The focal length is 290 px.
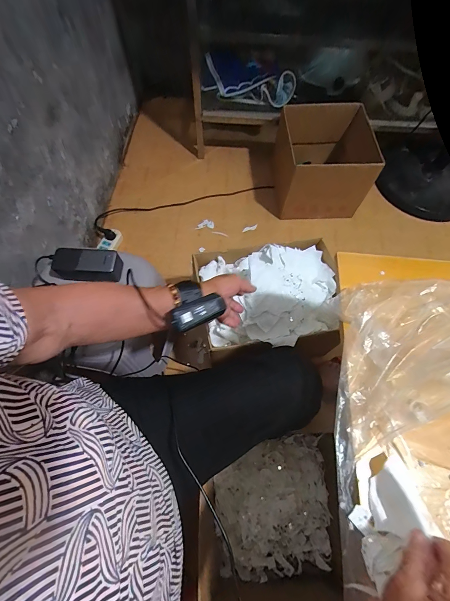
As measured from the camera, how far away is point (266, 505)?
1.804 feet

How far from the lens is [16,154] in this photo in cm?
64.4

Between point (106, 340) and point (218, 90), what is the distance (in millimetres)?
963

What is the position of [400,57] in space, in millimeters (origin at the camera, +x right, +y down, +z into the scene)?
(545, -756, 905)

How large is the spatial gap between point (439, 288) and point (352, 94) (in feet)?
3.077

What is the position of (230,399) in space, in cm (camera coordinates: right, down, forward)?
(0.7, 13.7, 40.5)

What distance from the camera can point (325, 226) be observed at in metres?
1.031

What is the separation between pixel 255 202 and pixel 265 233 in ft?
0.404

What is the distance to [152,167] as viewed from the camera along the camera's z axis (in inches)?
43.28

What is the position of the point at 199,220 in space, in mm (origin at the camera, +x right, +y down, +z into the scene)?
(-90, -284, 1034)

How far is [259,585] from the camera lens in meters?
0.536

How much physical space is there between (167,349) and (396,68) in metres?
1.096

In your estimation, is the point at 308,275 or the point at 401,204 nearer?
the point at 308,275

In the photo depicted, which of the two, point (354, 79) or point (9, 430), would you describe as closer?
point (9, 430)

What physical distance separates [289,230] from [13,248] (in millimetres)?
810

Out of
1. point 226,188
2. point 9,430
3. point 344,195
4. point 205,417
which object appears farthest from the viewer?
point 226,188

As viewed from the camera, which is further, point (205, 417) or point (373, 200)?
point (373, 200)

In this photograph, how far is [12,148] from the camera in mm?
630

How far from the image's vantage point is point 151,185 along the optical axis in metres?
1.093

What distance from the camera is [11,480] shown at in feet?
0.526

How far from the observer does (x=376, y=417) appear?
0.339 meters

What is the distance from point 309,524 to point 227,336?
0.416m

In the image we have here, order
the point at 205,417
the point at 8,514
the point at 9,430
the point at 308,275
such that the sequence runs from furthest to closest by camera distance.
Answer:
the point at 308,275 > the point at 205,417 > the point at 9,430 > the point at 8,514
